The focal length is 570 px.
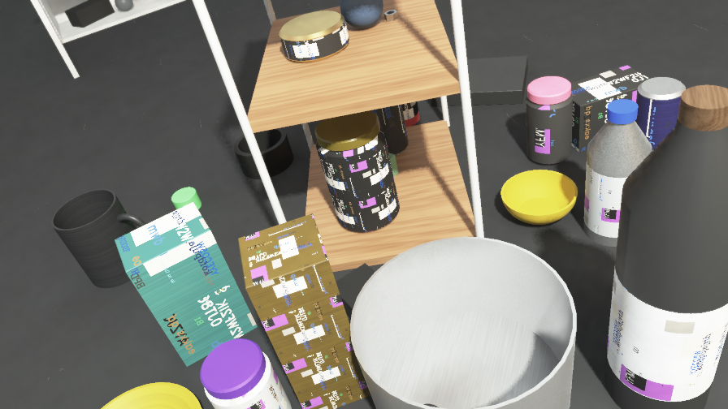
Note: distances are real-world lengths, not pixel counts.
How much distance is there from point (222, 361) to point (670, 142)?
0.423m

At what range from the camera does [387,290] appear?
1.960 feet

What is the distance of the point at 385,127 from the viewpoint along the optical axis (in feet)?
2.890

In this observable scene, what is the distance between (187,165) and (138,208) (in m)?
0.127

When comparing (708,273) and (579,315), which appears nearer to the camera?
(708,273)

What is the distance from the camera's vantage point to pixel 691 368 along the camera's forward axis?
0.461 meters

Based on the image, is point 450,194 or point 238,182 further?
point 238,182

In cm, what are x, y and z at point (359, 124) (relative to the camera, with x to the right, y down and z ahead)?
(-0.6, -10.0, 71.8)

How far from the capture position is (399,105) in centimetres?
87.8

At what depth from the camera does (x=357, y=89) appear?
62.7 centimetres

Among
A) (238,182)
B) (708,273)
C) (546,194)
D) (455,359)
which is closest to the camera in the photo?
(708,273)

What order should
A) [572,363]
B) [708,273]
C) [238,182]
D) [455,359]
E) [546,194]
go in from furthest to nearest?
[238,182] → [546,194] → [455,359] → [572,363] → [708,273]

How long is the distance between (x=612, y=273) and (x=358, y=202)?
0.316 meters

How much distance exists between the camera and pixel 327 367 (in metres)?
0.556

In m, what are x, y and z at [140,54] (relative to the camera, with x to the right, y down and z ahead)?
(-0.615, -0.414, 1.582)

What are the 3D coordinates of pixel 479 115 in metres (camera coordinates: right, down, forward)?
(0.199, -0.153, 0.985)

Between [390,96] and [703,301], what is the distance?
34.1cm

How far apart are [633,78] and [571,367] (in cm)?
51.4

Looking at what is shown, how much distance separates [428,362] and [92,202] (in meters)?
0.543

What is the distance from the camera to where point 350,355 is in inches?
21.87

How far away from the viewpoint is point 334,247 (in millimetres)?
777

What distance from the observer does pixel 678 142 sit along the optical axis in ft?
1.230

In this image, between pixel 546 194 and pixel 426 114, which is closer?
pixel 546 194
